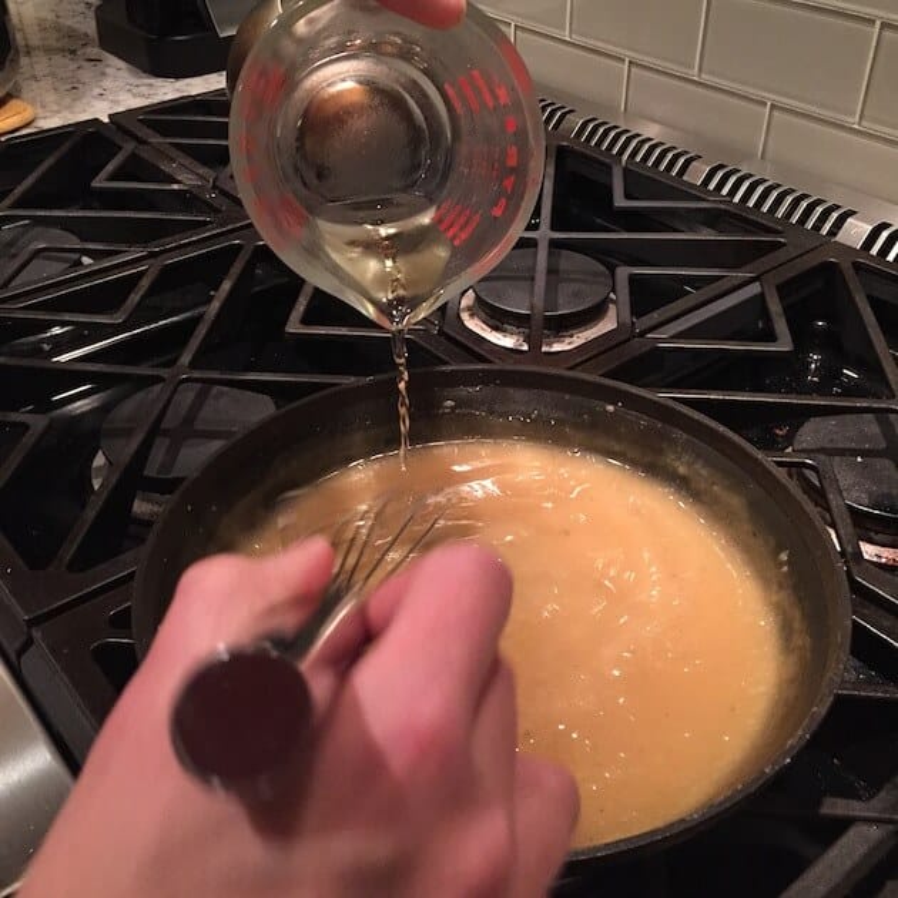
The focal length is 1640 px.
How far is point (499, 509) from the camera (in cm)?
79.5
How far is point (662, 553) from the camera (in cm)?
76.0
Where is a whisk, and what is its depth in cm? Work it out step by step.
Position in the image: (267, 676)
Opposite edges: (198, 778), (421, 499)
Size in pixels = √((421 − 198)² + (778 − 499)²) = 357 px
Actual size ≈ 9.5 cm
Distance from the camera = focal length × actual size ÷ size in pixels = 1640 × 9.5 ÷ 357 = 43.6 cm
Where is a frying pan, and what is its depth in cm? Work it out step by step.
Position in the image: (560, 424)
Opposite edges: (235, 441), (845, 583)
Size in pixels = √((845 − 235)² + (583 − 441)²) = 626 px
Actual size ≈ 28.3 cm
Distance from the camera = focal length × actual size ÷ size in pixels = 1640 × 28.3 ÷ 626 = 74.1 cm
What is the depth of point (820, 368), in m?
0.901
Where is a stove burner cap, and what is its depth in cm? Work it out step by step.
Position in the image: (183, 426)
Opposite edges: (100, 446), (274, 404)
Size in pixels = √((274 − 100)² + (446 − 404)²) = 179 px
Actual size ≈ 8.9 cm
Distance from the camera = focal length × actual size ÷ size in pixels = 1640 × 8.9 ÷ 179 = 81.5 cm
